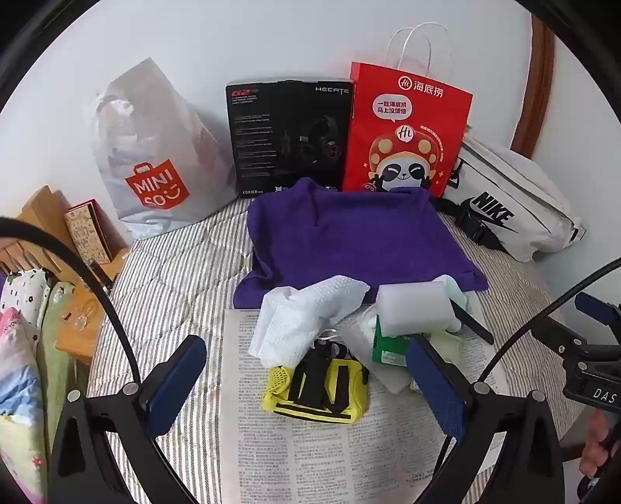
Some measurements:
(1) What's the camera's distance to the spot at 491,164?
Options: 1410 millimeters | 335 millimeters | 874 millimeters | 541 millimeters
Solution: 335 millimeters
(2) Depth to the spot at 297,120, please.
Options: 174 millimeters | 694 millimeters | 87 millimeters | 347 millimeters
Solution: 347 millimeters
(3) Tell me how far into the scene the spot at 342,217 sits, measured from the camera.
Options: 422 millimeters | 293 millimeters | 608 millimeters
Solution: 422 millimeters
